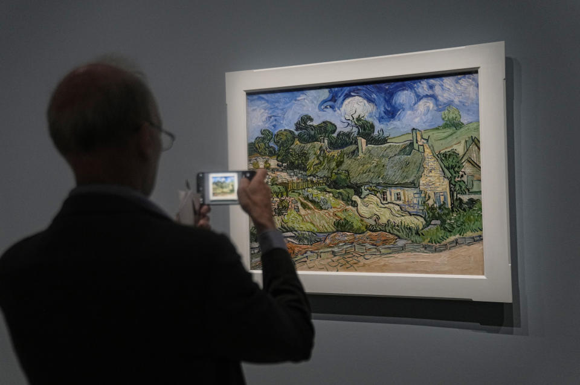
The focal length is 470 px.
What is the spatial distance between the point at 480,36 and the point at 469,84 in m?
0.17

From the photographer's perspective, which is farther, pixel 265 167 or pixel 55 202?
pixel 55 202

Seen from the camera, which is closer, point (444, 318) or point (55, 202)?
point (444, 318)

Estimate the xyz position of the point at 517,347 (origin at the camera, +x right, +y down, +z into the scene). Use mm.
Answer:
(715, 488, 1484)

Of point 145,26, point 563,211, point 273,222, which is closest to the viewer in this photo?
point 273,222

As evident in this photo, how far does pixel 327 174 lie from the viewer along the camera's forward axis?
1616 mm

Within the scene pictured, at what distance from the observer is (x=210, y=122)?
5.86 feet

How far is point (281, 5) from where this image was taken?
1.71 meters

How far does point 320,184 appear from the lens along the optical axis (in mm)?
1625

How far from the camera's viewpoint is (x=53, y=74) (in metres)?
2.02

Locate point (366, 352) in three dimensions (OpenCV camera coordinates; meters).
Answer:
(0.26, 0.55, 1.64)

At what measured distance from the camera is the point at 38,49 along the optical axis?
204 centimetres

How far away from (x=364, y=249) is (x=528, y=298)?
0.52 metres

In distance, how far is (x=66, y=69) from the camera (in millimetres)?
1996

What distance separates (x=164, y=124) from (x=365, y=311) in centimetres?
103

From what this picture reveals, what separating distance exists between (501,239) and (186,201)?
0.95 meters

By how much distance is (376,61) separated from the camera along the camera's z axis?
1555 millimetres

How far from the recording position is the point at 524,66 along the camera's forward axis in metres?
1.47

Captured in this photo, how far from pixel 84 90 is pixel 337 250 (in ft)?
3.45

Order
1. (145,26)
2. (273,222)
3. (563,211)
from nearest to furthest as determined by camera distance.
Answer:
(273,222) < (563,211) < (145,26)

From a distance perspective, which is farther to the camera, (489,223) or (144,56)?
(144,56)

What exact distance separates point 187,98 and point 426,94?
0.89m

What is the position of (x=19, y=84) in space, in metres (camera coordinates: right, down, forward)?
(-1.18, -0.47, 2.05)
